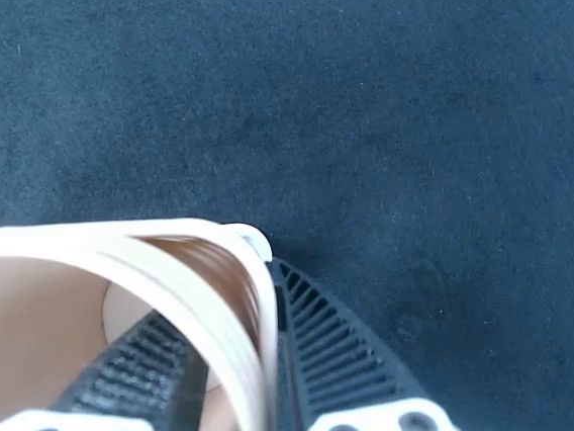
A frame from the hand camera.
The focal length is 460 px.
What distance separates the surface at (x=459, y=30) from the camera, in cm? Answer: 24.8
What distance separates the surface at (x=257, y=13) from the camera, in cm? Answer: 24.8
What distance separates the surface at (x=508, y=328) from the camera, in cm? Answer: 24.2
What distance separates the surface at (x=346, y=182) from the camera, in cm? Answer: 24.4
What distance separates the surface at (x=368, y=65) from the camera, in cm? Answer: 24.7
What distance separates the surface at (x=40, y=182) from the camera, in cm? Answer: 24.1
